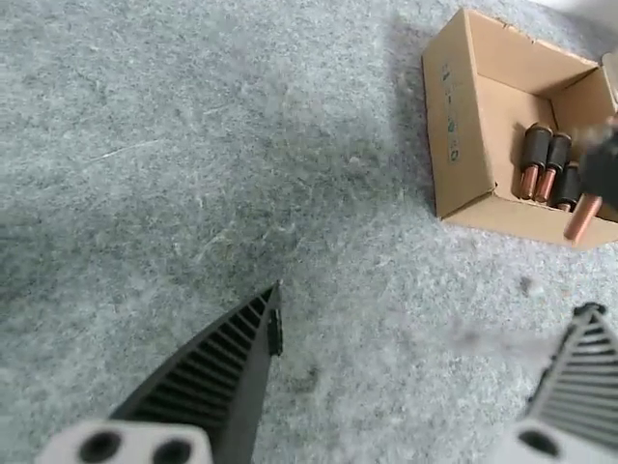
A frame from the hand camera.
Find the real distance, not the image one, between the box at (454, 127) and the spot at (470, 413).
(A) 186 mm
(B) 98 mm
(A) 186 mm

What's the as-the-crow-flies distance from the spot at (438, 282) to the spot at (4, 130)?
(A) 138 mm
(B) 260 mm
(B) 260 mm

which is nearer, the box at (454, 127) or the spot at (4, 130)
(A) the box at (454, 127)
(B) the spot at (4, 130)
(B) the spot at (4, 130)

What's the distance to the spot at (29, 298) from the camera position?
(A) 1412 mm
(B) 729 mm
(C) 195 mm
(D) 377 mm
(C) 195 mm

